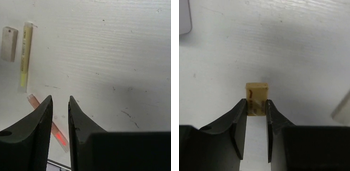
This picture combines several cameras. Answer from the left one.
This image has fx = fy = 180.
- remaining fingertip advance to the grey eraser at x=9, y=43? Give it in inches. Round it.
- 6 in.
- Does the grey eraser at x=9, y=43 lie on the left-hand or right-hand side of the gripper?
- Left.
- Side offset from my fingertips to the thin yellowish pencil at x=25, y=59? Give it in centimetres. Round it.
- 6 cm to the left.
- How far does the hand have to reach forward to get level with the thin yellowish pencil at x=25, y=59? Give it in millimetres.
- 125 mm.
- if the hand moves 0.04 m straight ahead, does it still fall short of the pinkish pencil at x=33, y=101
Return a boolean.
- True
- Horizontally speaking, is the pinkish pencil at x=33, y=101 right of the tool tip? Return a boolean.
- False
